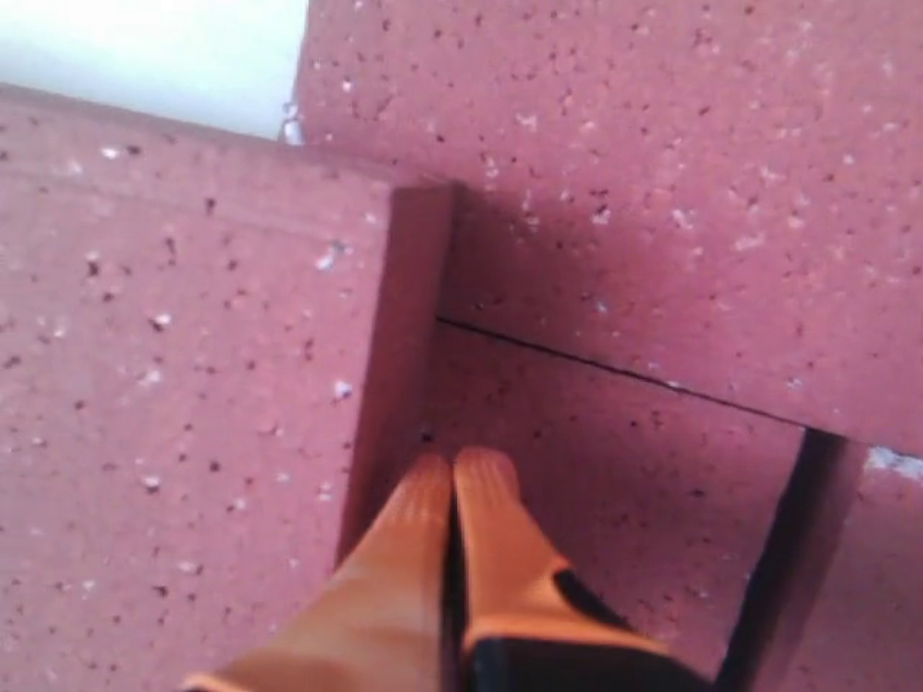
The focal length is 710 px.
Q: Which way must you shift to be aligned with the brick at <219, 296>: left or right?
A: left
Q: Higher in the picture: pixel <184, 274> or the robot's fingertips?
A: pixel <184, 274>
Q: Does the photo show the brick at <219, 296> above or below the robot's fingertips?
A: above
